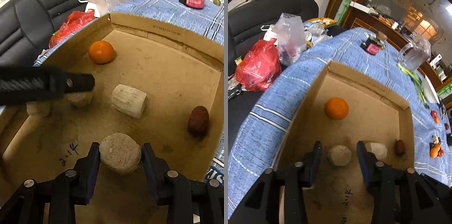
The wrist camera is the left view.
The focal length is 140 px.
> For the pale block @ x=129, y=100, is its width over 20 mm? Write 1 for yes and 0 for no.
1
> What distance is there between the dark red fruit @ x=198, y=120 and the pale block @ x=129, y=100?
about 69 mm
> Which is farther from the spot the photo was taken from, the pale block @ x=129, y=100 or the shallow cardboard box @ x=168, y=30?
the shallow cardboard box
